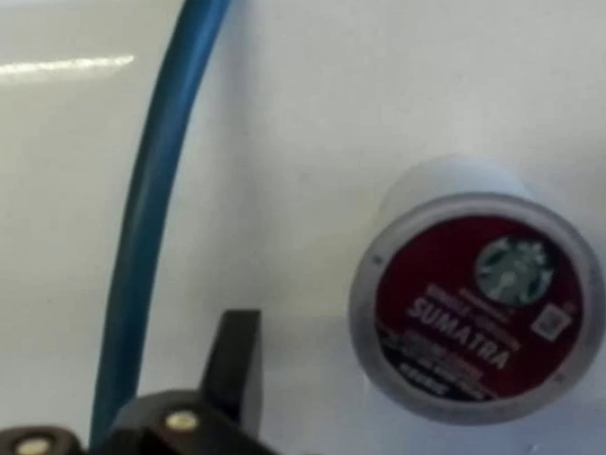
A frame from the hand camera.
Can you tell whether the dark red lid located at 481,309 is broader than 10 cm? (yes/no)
no

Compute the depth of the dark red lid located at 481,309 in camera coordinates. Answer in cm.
approximately 15.8 cm

